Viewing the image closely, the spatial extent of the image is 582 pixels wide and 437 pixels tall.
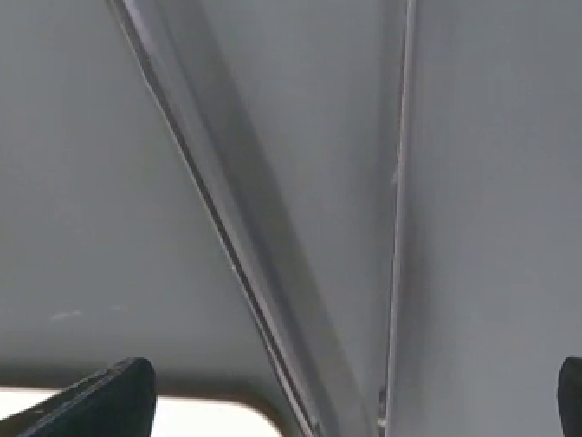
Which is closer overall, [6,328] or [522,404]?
[522,404]

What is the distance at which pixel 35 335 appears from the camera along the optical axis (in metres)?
0.250

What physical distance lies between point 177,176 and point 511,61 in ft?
0.395

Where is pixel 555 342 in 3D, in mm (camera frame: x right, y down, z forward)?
(93, 44, 228)

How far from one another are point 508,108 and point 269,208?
0.291ft

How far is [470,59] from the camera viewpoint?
0.229m

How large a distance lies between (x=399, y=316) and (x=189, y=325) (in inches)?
2.92

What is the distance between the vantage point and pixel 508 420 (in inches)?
9.10

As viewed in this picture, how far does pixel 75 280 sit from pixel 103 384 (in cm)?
13.1

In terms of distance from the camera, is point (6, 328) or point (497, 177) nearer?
point (497, 177)

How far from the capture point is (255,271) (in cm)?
24.0

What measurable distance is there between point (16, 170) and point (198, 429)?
0.110m

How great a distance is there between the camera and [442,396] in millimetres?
234

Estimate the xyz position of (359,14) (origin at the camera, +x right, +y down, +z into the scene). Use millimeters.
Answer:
(23, -68, 233)

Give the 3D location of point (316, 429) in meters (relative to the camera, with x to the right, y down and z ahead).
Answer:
(0.009, 0.076, 0.239)

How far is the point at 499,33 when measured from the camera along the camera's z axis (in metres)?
0.227

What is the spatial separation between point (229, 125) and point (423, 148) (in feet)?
0.219

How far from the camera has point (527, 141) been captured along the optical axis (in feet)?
0.745

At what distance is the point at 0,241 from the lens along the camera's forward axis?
250 millimetres

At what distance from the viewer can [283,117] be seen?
0.777 ft

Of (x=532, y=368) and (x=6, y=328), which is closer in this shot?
(x=532, y=368)
